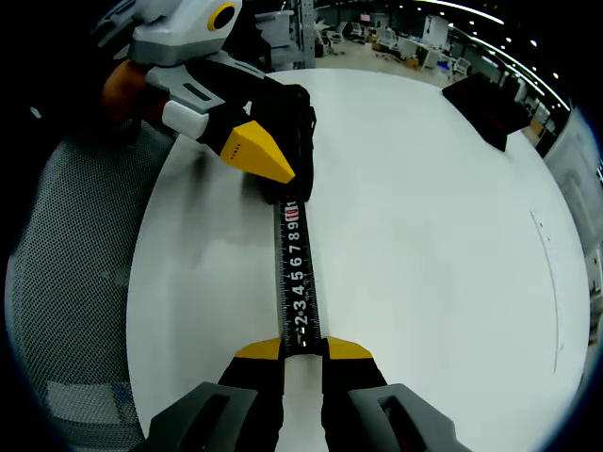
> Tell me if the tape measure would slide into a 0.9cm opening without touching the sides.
Nope
